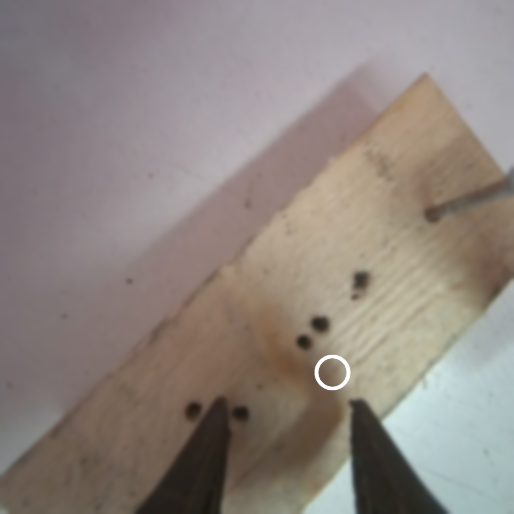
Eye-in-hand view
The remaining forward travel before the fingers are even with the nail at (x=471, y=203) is 0.03 m.
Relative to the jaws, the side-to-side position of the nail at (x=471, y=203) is 0.06 m to the right.
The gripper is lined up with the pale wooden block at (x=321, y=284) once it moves 0.01 m to the right and 0.03 m up.
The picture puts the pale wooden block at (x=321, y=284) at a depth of 0.10 m.
